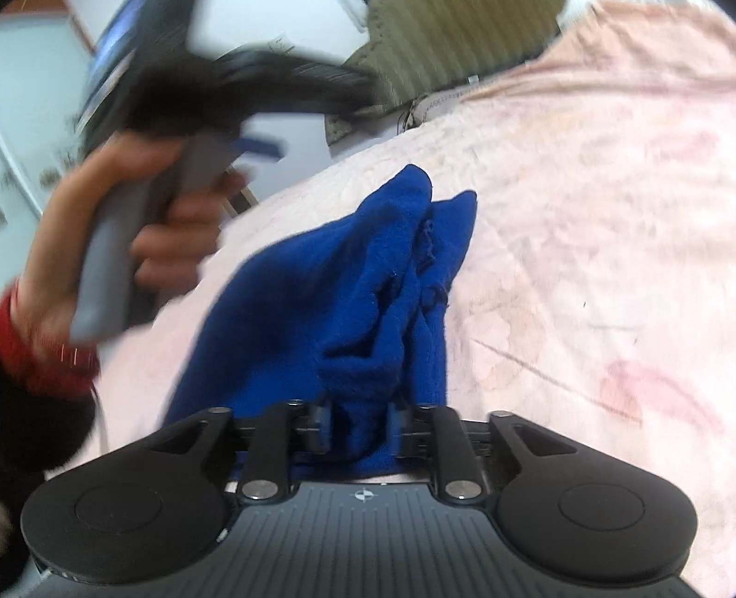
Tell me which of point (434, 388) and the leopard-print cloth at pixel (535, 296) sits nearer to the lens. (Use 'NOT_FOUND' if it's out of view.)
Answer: NOT_FOUND
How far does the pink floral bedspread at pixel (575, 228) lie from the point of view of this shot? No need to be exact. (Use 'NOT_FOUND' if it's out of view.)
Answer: Approximately 7 inches.
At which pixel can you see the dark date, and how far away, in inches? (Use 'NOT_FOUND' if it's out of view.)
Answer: NOT_FOUND
